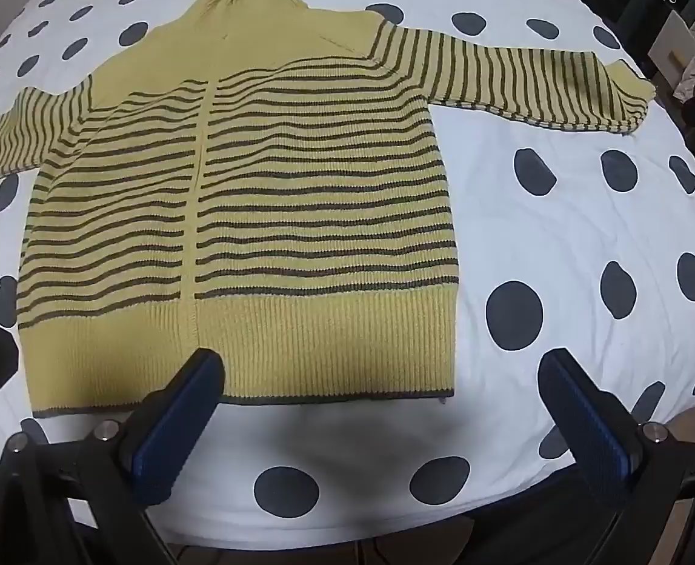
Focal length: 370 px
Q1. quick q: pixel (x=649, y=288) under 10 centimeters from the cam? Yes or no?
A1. no

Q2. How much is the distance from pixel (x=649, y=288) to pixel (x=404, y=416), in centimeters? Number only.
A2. 31

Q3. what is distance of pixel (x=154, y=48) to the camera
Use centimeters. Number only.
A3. 42

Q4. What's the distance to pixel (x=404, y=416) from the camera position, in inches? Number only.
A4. 12

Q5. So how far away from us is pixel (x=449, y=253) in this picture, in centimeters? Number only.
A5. 32

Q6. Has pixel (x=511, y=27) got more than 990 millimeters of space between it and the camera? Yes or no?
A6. no

